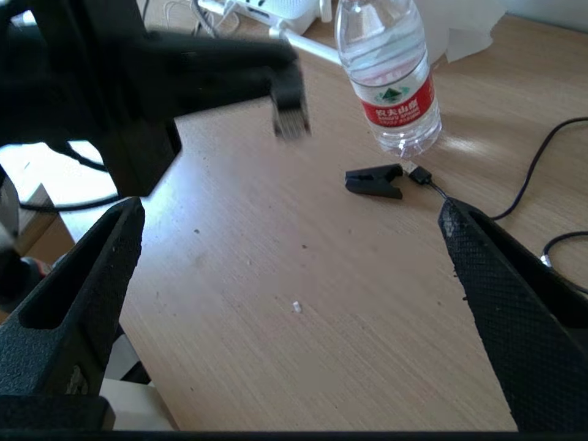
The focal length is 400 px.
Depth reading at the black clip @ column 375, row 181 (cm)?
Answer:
about 39.6 centimetres
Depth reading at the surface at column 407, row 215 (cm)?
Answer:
about 39.2 centimetres
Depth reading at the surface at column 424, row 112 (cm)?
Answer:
about 35.5 centimetres
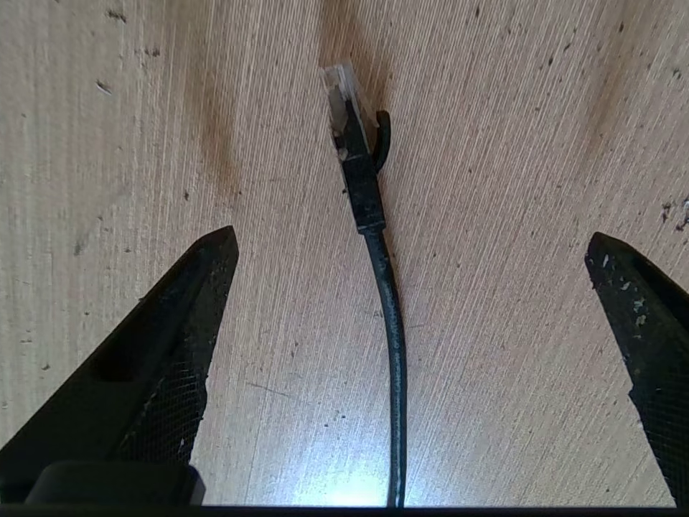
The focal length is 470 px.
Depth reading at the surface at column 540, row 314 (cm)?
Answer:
about 14.7 centimetres
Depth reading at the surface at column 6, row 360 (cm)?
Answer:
about 15.0 centimetres
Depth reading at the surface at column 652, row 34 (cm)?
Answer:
about 11.3 centimetres
